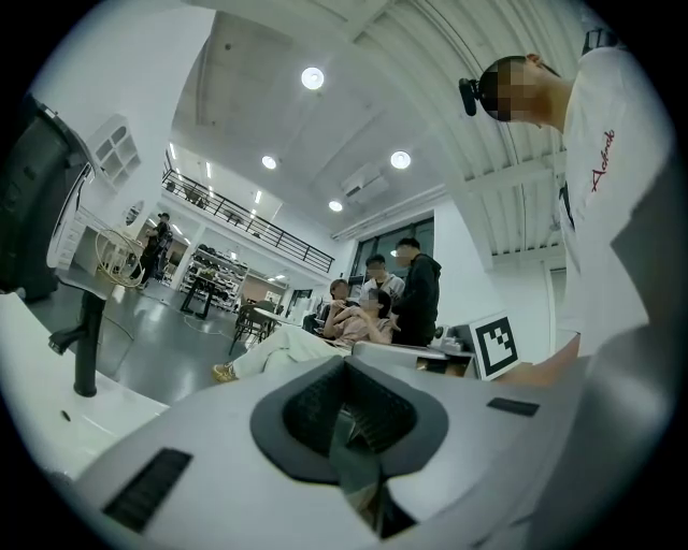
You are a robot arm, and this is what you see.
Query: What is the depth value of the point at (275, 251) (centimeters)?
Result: 554.1 cm
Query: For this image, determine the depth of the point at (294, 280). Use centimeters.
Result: 697.0 cm
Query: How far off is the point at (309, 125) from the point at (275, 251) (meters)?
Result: 4.266 m
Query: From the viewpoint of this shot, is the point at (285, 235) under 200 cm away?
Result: no
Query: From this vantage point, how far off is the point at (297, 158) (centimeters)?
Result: 485.3 cm
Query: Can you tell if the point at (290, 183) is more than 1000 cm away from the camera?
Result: no
